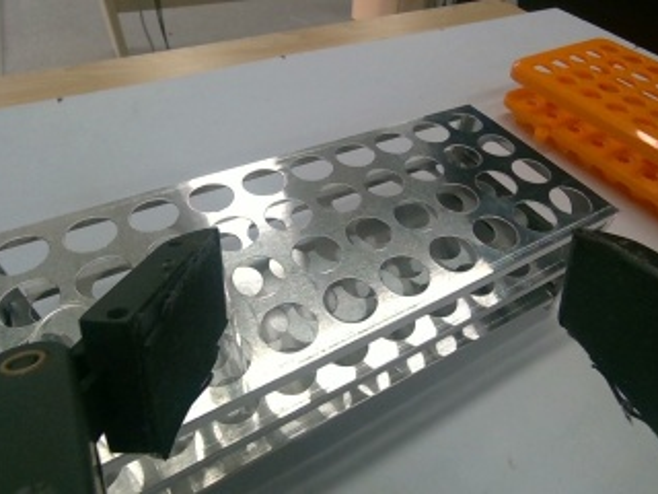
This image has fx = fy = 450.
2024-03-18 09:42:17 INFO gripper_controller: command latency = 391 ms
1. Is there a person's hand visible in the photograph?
No, there is no person's hand visible in the photograph.
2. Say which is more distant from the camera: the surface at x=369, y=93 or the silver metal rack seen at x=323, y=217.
The surface at x=369, y=93.
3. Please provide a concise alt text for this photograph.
A shiny metal rack with round holes rests on a pale table between dark gripper fingers, with an orange rack nearby.
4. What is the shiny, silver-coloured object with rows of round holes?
A metal test tube rack
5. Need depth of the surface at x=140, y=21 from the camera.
1.400 metres.
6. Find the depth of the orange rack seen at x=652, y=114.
0.304 metres.
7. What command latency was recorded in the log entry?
391 ms
